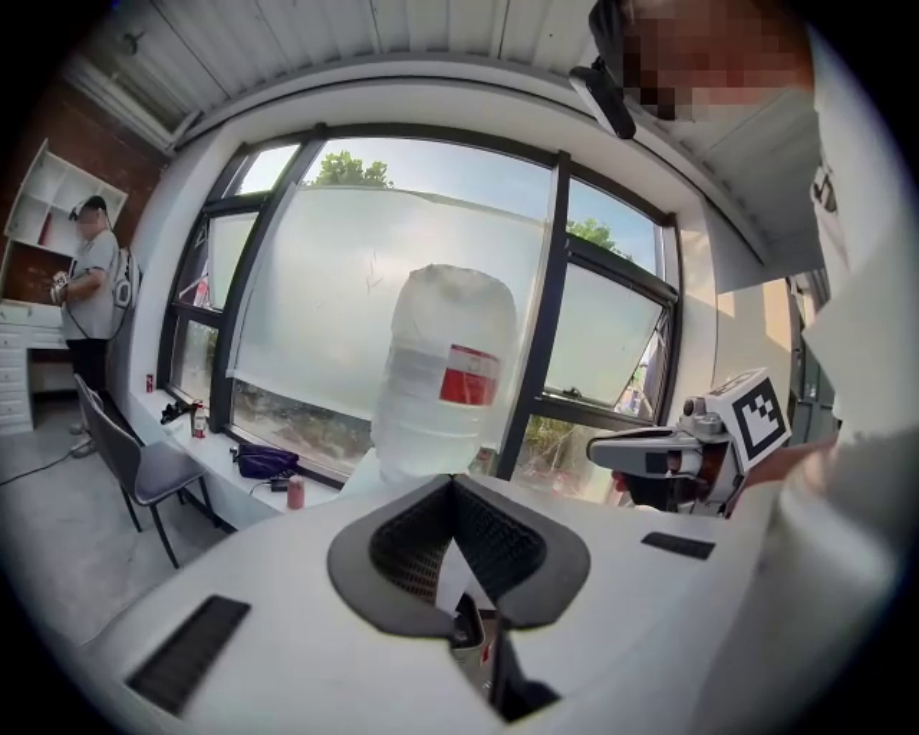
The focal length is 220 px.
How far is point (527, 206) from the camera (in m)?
1.042
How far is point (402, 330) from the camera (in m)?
0.393
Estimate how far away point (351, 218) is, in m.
1.009
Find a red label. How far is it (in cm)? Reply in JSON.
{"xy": [470, 379], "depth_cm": 38.7}
